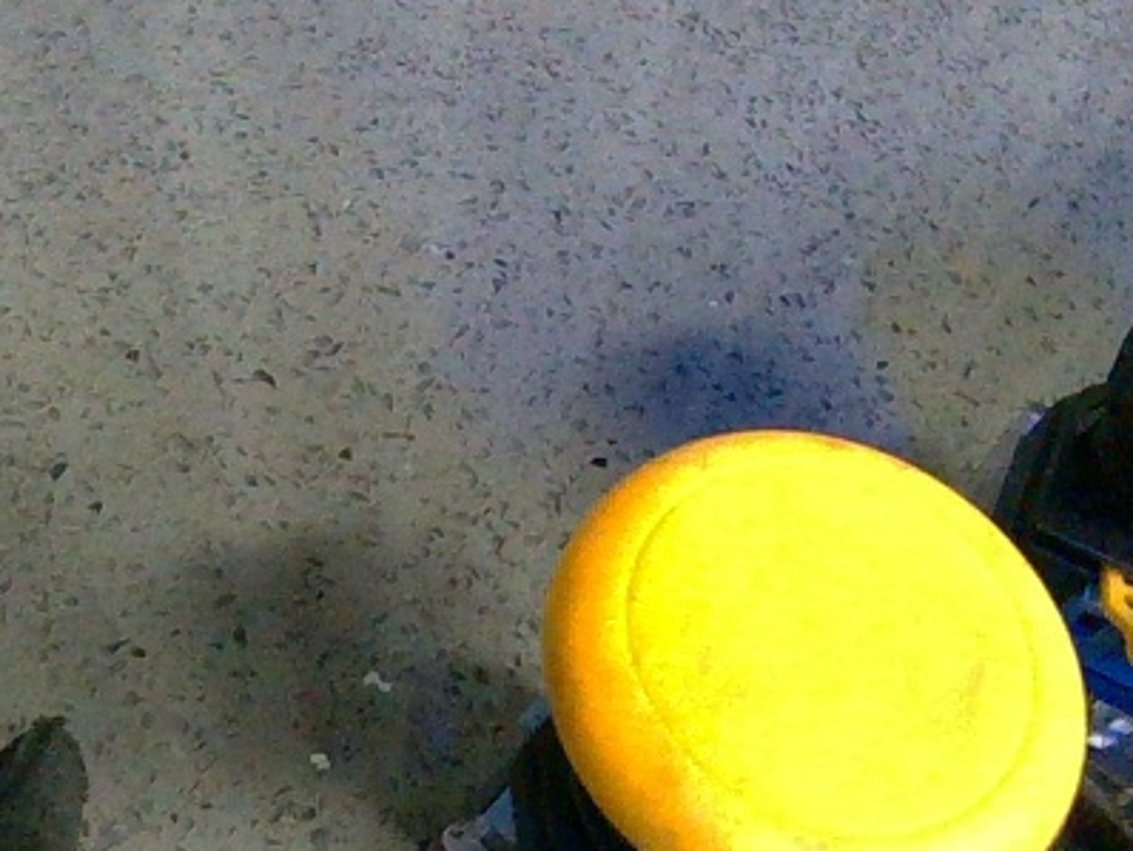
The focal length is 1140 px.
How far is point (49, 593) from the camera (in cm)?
15.7
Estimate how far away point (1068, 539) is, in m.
0.13
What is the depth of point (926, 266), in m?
0.20
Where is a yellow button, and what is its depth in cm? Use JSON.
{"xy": [812, 673], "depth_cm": 7.6}
